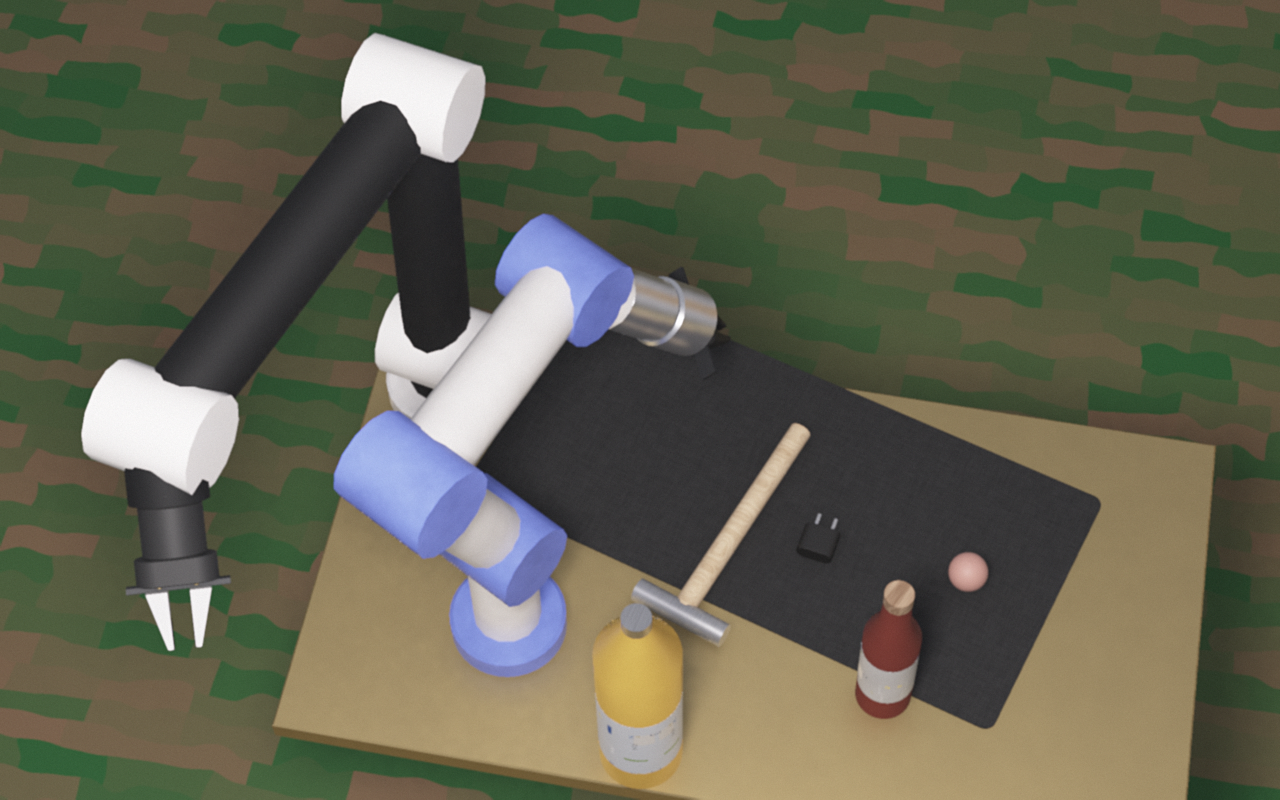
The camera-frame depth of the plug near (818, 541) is 2.68 meters.
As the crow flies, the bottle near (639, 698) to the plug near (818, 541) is 0.40 meters.
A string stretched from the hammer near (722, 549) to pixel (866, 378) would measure 1.12 meters.
